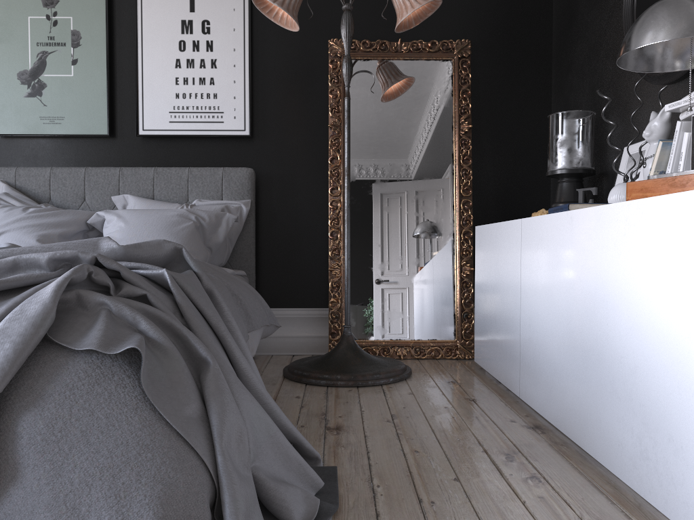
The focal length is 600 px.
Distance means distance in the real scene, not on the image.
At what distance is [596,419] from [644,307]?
19.5 inches

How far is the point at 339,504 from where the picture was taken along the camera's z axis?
1748 millimetres

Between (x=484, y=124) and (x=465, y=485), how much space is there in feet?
9.67

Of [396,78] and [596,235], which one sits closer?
[596,235]

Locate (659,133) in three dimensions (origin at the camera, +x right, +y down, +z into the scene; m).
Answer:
(1.16, -0.52, 2.23)

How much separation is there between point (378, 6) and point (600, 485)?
11.3 ft

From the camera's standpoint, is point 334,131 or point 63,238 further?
point 334,131

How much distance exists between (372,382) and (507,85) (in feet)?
7.72

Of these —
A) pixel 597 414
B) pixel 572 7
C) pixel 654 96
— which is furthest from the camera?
pixel 572 7

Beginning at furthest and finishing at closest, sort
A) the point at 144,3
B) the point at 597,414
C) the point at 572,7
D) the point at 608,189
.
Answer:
the point at 144,3 → the point at 572,7 → the point at 608,189 → the point at 597,414

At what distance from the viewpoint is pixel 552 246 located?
7.85 feet

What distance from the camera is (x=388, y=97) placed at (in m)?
4.14

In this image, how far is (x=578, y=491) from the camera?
72.5 inches

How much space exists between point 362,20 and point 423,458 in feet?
10.4

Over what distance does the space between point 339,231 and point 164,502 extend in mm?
2886

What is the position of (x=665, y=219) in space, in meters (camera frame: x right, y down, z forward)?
(0.83, -0.14, 1.56)

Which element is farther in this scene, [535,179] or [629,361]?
[535,179]

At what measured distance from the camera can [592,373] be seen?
6.62ft

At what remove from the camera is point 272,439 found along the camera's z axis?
68.4 inches

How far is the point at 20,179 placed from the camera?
4017 millimetres

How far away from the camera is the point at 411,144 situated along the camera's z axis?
4127 millimetres

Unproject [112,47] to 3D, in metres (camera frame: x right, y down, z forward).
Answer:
(-1.62, -1.56, 4.15)

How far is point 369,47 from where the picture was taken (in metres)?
4.15
